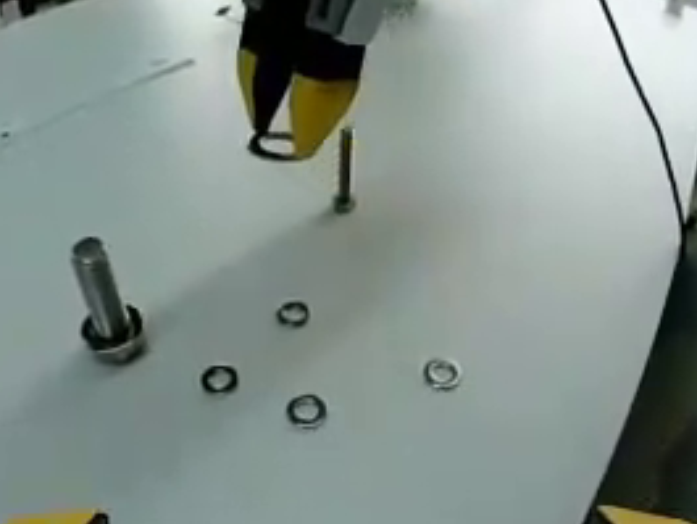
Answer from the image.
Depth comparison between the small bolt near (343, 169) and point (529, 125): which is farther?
Point (529, 125)
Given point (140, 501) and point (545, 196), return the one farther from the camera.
Point (545, 196)
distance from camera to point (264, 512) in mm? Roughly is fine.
217 mm
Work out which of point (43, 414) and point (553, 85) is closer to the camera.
Point (43, 414)
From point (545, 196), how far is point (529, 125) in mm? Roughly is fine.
142 mm
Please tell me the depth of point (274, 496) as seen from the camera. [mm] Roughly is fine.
223 mm
